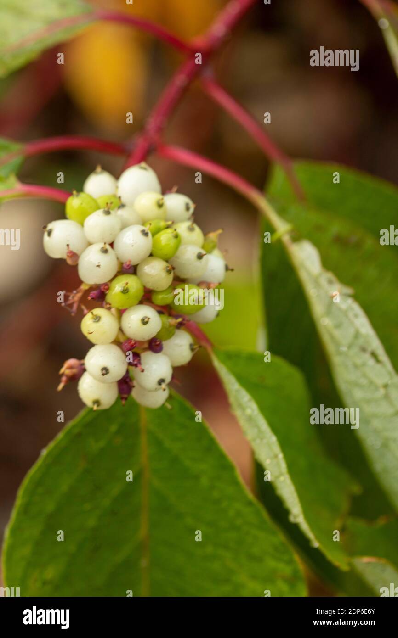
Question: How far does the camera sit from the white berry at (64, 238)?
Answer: About 0.17 m from the camera.

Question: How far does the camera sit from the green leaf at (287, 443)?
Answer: About 0.20 m from the camera.

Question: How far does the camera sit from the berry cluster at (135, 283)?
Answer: About 0.16 m from the camera.

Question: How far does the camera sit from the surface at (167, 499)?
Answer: About 0.19 m from the camera.

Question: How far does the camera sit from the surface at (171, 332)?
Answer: About 0.16 m from the camera.

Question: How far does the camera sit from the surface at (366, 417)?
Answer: About 0.18 m from the camera.

